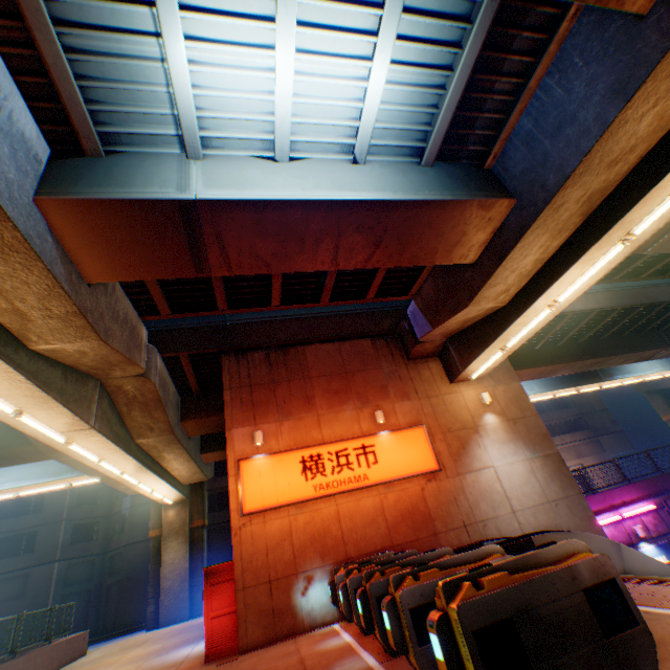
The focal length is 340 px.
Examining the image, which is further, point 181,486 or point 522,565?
point 181,486

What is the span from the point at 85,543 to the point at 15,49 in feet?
123

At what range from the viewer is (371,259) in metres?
8.62

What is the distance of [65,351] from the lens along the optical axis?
7.84 metres

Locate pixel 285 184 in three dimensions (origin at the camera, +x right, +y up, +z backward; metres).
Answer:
(-1.02, 3.08, -6.86)

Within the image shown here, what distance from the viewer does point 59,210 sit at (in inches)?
229

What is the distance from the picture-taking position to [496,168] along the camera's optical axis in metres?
8.42

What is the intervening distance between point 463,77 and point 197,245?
633 centimetres

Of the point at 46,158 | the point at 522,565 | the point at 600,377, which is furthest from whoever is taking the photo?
the point at 600,377

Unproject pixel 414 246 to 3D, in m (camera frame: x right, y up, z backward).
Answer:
(2.03, 2.27, -8.59)

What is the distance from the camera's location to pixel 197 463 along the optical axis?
58.0ft

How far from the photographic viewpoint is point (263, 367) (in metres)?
12.9

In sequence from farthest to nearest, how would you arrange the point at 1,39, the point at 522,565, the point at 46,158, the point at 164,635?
the point at 164,635 > the point at 46,158 > the point at 1,39 > the point at 522,565

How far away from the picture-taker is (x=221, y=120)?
666 cm

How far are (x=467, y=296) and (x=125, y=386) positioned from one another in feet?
37.3

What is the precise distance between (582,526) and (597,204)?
1074cm

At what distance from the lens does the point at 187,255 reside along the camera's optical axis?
7.24 meters

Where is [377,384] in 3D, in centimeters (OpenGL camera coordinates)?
(169, -198, -1335)

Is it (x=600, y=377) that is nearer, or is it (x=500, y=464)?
(x=500, y=464)

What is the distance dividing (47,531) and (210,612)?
98.9ft

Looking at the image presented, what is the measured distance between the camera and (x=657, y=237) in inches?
425

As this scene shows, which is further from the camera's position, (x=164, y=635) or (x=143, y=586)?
(x=143, y=586)

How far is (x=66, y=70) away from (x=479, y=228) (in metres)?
8.71
